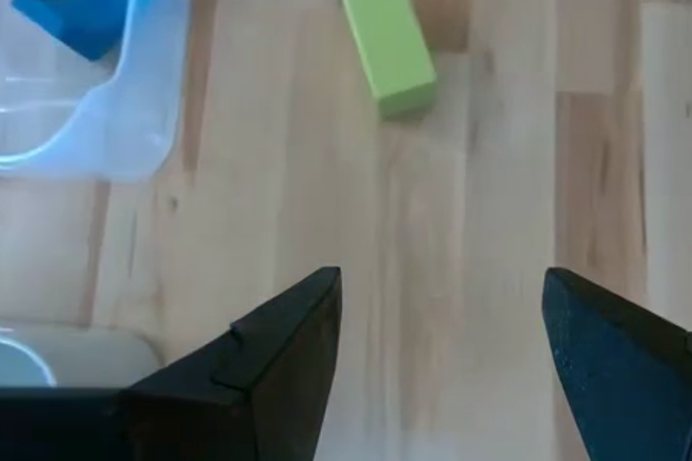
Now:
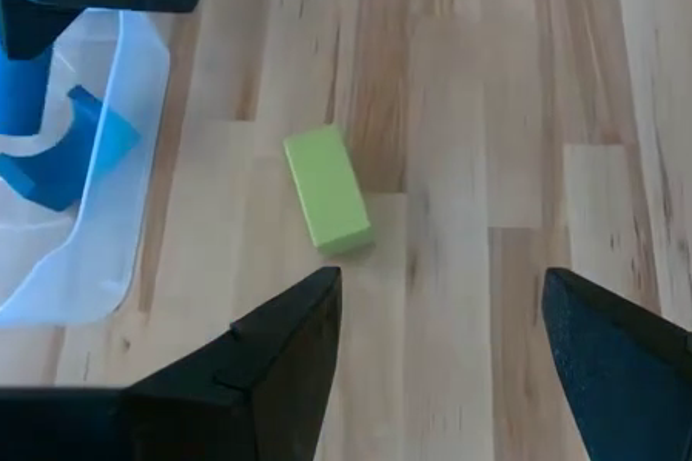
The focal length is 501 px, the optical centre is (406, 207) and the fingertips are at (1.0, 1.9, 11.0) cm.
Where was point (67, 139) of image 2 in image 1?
out of view
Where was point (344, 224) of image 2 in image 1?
[408, 74]
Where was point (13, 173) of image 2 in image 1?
[38, 12]
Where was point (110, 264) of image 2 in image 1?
[152, 118]
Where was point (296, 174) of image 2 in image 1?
[353, 19]
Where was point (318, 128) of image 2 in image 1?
out of view
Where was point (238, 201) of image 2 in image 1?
[286, 56]
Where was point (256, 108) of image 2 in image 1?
out of view
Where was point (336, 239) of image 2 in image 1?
[398, 92]
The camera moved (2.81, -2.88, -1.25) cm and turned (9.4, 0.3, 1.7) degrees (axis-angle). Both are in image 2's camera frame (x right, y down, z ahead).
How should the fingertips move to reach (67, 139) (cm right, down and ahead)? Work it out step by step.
In image 1: out of view, so can't triangulate
Depth ≈ 26.6 cm
Right of the camera ≈ -18.2 cm
Down from the camera ≈ -3.6 cm
From the fingertips = (right, down, depth) − fingertips = (-18.2, -3.6, 26.6) − (1.0, 1.9, 11.0) = (-19.2, -5.5, 15.6) cm
Would the fingertips close on that exact spot? no
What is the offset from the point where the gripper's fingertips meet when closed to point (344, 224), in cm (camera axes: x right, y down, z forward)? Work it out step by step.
In image 1: (408, 74)
Lens distortion: small
With the camera's turn undone = (408, 74) rotated by (-9.4, -0.3, -1.7) degrees = (403, 159)
Shift in y = 159 − 224 = -65 px
Pixels from centre = 159 − 207 = -48 px
Depth = (focal length × move down − pixels from centre × move ahead) / shift = (501 × (-2.88) − (-48) × (-1.25)) / (-65) = (-1442.88 − 60) / (-65) = -1502.88 / (-65) = 23.1 cm
Right of the camera = (x − centre x) × depth / focal length = (344 − 406) × 23.1 / 501 = -2.9 cm
Down from the camera = (y − centre y) × depth / focal length = (224 − 207) × 23.1 / 501 = 0.8 cm
From the fingertips = (right, down, depth) − fingertips = (-2.9, 0.8, 23.1) − (1.0, 1.9, 11.0) = (-3.9, -1.1, 12.1) cm
Would the fingertips close on that exact spot? no
